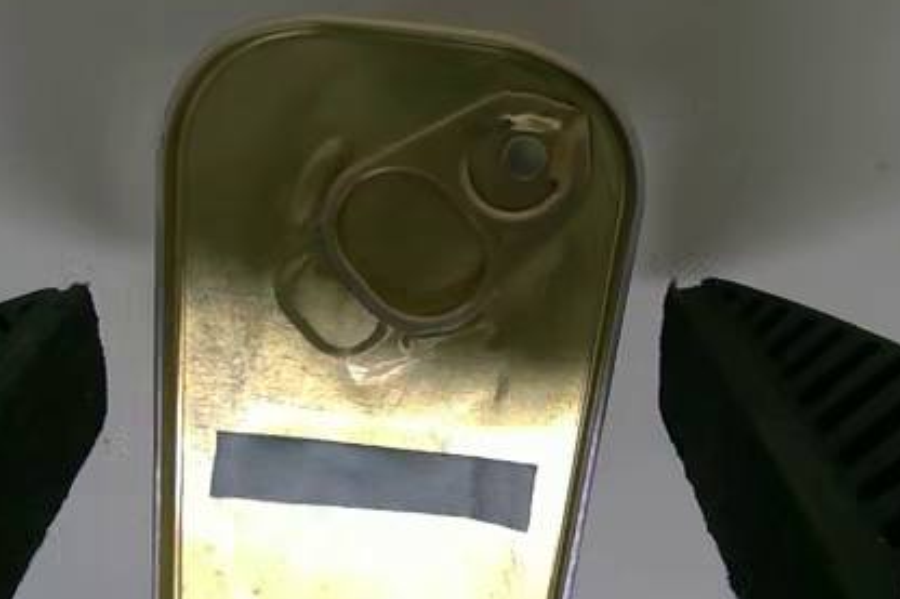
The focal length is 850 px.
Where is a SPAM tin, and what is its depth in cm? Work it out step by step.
Position in the image: (377, 597)
Edge pixels: (157, 353), (603, 413)
Size in the image = √((603 − 157)² + (413 − 353)²) = 450 px
Actual size ≈ 5.8 cm
Distance = focal length × actual size / size in the image = 850 × 5.8 / 450 = 11.0 cm
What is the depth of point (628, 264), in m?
0.105
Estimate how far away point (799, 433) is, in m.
0.083
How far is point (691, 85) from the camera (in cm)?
14.1
